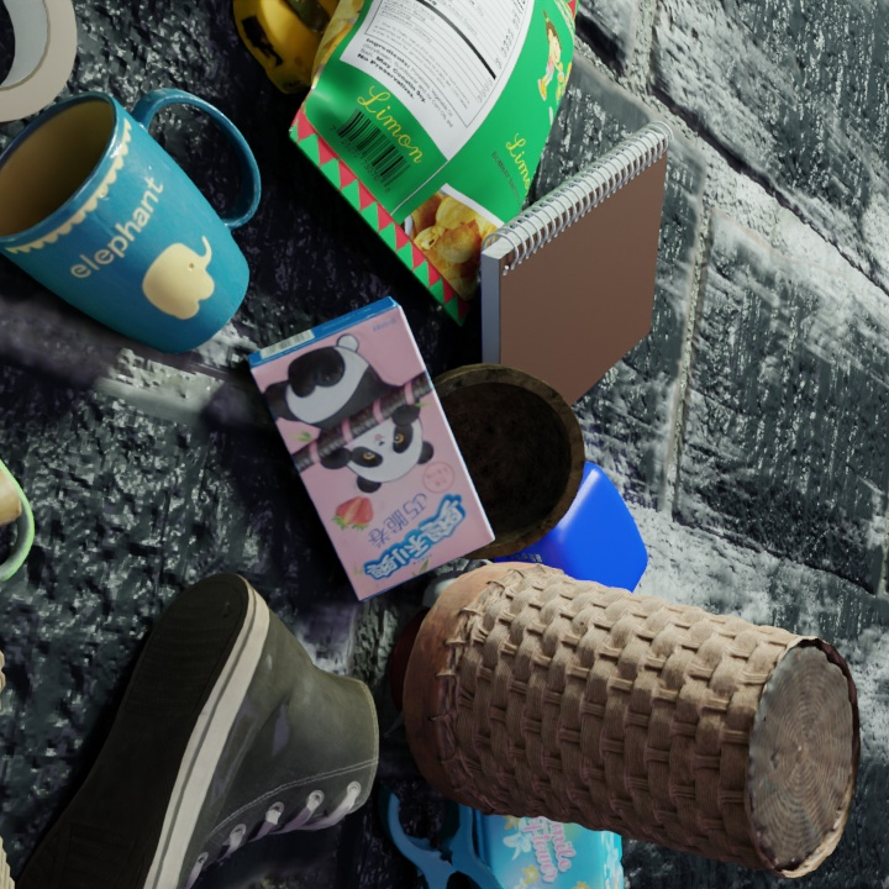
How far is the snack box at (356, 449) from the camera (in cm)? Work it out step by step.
Endpoints: (317, 326), (425, 574)
Actual span ≈ 15.1 cm
Span in pixels = sqrt((425 - 317)^2 + (574 - 326)^2) = 270 px
Focal length ≈ 1130 px
Distance from the camera = focal length * actual span / span in pixels = 1130 * 15.1 / 270 = 63.2 cm
